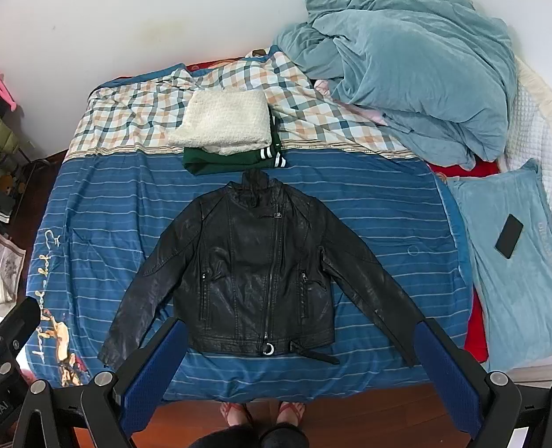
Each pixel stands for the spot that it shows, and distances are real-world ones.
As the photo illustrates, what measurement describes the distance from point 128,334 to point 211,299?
25.6 cm

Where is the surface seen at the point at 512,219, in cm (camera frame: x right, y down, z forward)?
(76.8, -3.1, 64.0)

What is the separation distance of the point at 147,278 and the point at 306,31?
109.8cm

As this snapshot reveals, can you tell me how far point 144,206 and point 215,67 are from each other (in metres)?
0.765

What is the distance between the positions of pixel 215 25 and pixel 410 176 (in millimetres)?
1092

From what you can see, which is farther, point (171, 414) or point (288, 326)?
point (171, 414)

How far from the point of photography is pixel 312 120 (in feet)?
2.982

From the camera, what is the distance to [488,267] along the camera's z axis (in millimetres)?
622

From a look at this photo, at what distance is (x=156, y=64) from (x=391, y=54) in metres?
1.129

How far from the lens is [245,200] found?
78.8 centimetres

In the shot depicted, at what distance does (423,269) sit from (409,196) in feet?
0.831

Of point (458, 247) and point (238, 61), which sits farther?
point (238, 61)

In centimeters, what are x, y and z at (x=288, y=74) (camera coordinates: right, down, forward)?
(3.9, -59.5, 96.6)

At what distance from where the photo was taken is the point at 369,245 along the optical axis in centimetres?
71.5

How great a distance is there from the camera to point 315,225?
2.401 ft

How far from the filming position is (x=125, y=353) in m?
0.573

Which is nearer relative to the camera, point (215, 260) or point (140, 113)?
point (215, 260)

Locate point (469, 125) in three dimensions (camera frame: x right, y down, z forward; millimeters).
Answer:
(616, -335, 678)

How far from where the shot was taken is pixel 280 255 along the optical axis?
69.7cm

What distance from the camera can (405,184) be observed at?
0.821 m

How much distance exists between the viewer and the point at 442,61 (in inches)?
24.33
